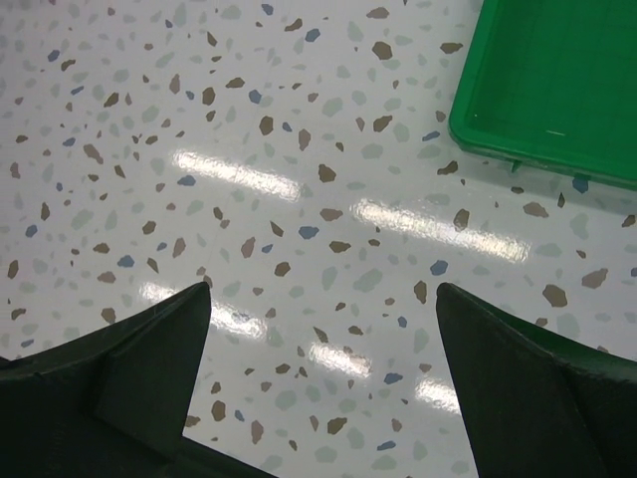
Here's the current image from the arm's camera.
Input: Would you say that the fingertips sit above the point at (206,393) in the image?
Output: yes
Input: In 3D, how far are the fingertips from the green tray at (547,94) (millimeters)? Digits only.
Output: 306
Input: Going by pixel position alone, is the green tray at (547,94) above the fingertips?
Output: yes
